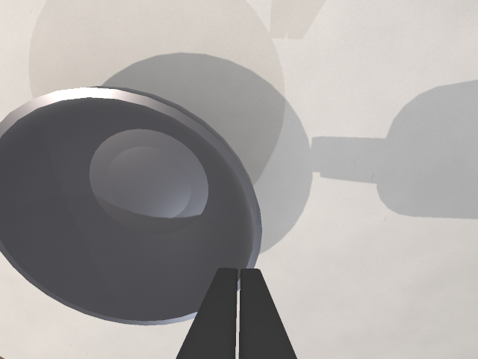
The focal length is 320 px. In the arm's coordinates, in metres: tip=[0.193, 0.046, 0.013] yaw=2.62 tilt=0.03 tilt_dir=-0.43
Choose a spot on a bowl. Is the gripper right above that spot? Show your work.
Bowl: at (122, 203)
Going straight down, the gripper lands at: (243, 201)
Error right in the picture ≈ -0.060 m
Error up in the picture ≈ -0.015 m
Picture right, in the arm's axes = (cos(yaw), sin(yaw)) = (cos(2.62), sin(2.62)) = (-0.867, 0.498)
Picture up, in the arm's axes = (-sin(yaw), cos(yaw)) = (-0.498, -0.867)
Move = error right × picture right + error up × picture up = -0.060 × (-0.867, 0.498) + (-0.015) × (-0.498, -0.867) = (0.059, -0.017) m
Target = tip + move = (0.193, 0.046) + (0.059, -0.017) = (0.252, 0.029) m
Length of the move = √(0.059² + (-0.017)²) = 0.061 m
Lined up (within 0.02 m)? 0.061 ≥ 0.02, so no
